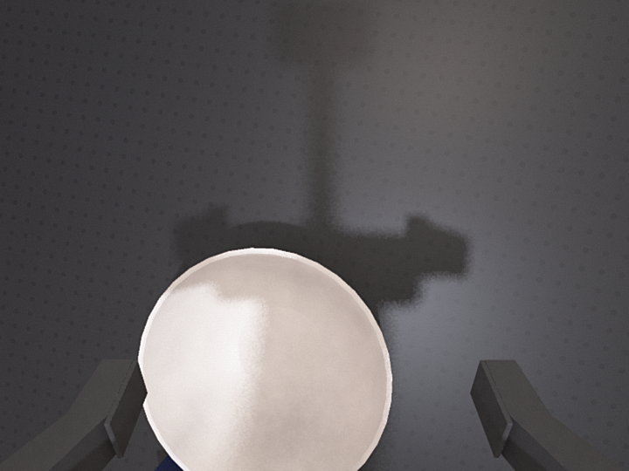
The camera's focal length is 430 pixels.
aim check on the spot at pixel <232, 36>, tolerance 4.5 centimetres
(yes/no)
No.
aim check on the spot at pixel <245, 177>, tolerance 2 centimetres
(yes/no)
No.
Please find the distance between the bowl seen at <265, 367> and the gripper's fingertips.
19.0 centimetres.
